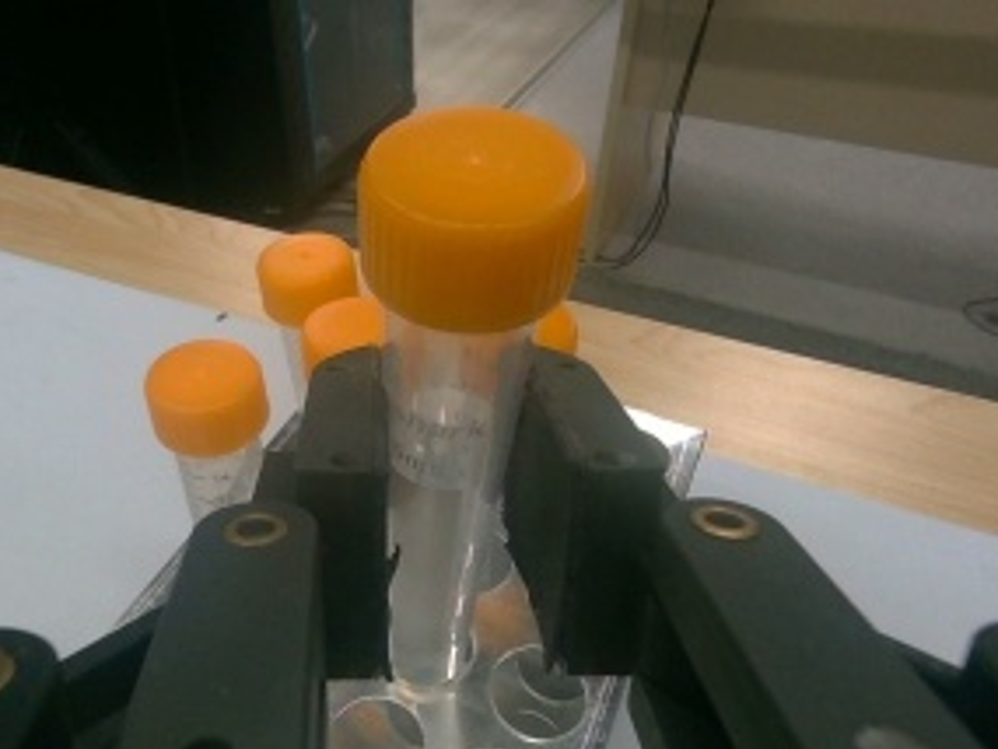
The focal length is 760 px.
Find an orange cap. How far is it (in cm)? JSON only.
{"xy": [470, 197], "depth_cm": 5.9}
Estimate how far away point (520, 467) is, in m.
0.091
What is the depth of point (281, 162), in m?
1.551
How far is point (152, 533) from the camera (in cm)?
27.2
